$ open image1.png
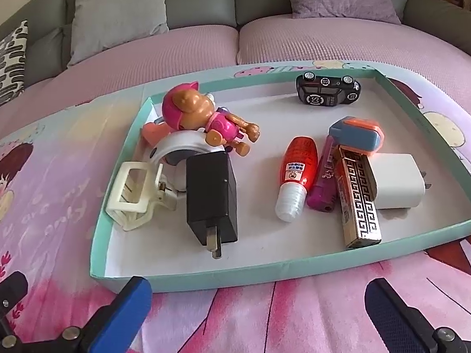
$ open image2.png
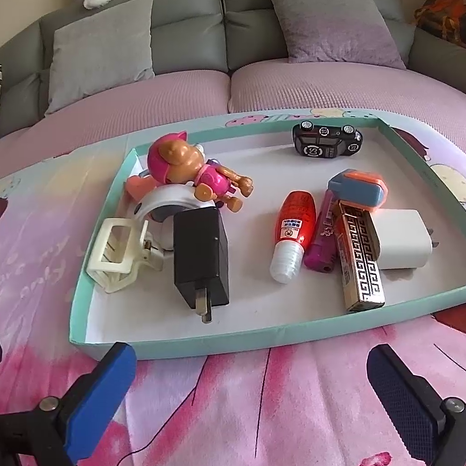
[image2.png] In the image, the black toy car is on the right.
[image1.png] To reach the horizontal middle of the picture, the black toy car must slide left.
